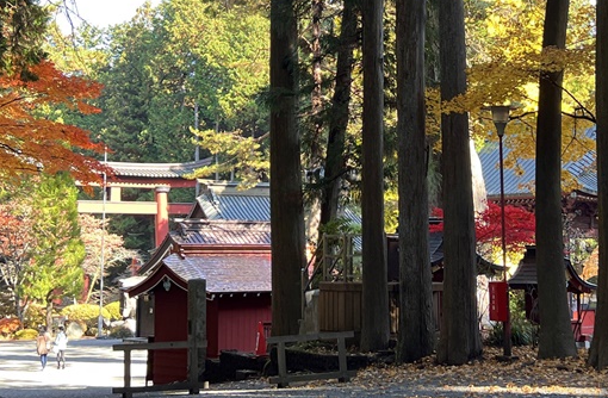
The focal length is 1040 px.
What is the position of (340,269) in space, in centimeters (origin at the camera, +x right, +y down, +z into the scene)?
(84, 162, 2406)

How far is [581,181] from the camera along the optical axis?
3000 cm

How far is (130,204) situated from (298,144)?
27.3 metres

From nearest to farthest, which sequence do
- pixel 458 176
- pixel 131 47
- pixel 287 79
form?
1. pixel 458 176
2. pixel 287 79
3. pixel 131 47

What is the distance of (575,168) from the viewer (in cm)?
3002

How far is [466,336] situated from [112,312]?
1195 inches

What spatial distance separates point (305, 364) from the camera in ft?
53.5

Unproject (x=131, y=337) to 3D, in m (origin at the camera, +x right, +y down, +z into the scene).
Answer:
(-6.17, 4.95, 37.61)

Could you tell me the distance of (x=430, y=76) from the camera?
2026 centimetres

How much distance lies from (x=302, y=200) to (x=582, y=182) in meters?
14.4

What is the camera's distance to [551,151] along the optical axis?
14.4 meters

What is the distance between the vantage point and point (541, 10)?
19188 millimetres

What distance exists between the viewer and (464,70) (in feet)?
49.3

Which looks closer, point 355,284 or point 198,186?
point 355,284

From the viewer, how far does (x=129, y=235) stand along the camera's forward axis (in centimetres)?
4798

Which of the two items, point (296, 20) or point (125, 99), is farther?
point (125, 99)

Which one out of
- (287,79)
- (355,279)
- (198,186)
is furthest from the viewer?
(198,186)

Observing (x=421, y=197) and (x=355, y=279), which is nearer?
(x=421, y=197)

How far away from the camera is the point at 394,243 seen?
21417mm

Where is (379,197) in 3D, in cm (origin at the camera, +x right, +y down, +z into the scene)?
(124, -4, 1694)

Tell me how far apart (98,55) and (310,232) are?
24.9 m

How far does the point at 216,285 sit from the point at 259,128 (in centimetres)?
2409

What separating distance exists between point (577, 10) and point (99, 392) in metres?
11.4
